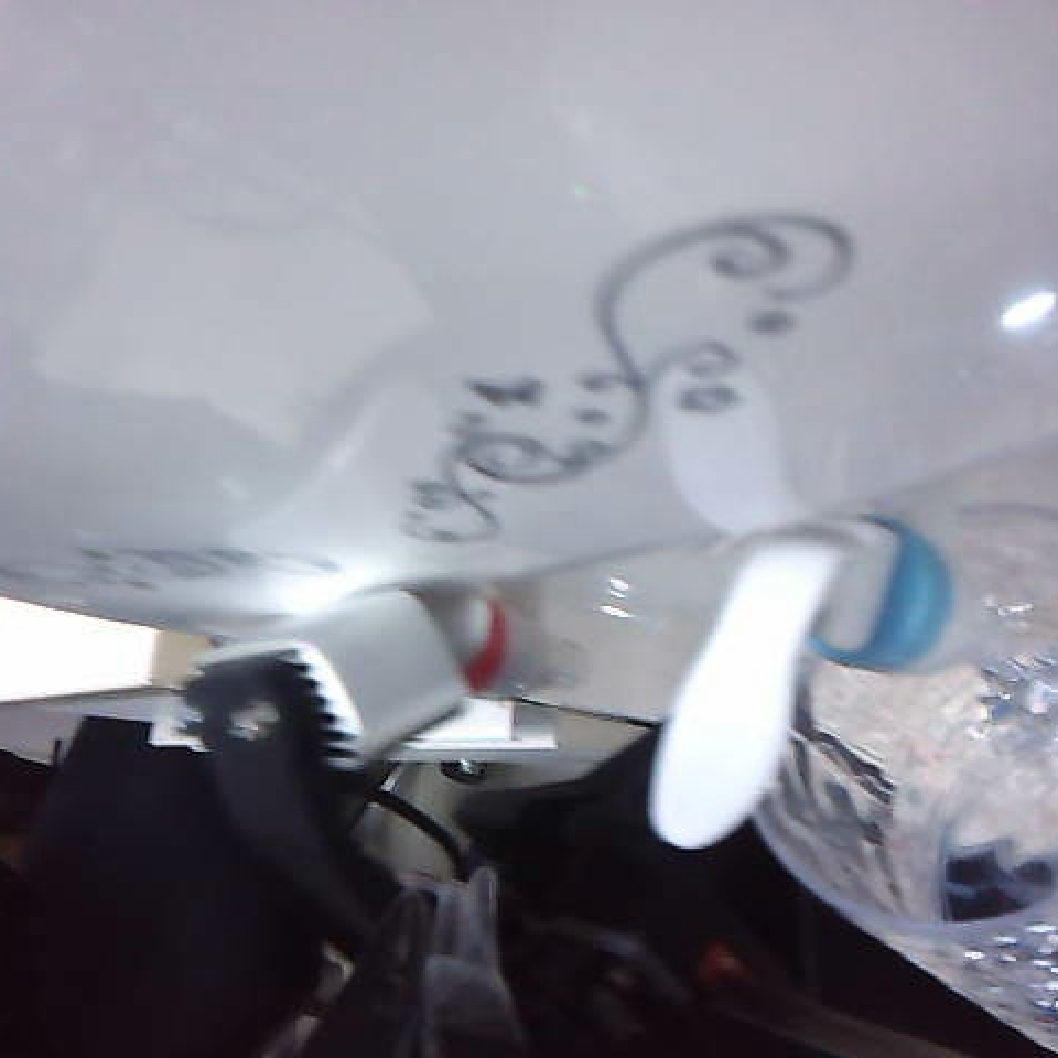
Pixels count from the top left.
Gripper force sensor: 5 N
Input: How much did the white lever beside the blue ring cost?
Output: I can't tell what the lever cost from a photo.
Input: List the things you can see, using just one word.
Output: Taps
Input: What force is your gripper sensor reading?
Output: 5 N
Input: What's the camera's distance to the object at (737, 706) in cm? Digits only.
Output: 14.8
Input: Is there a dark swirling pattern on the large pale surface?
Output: Yes, there is.
Input: Would you mind estimating how wide the object at (737, 706) is in cm? Digits only.
Output: 1.8
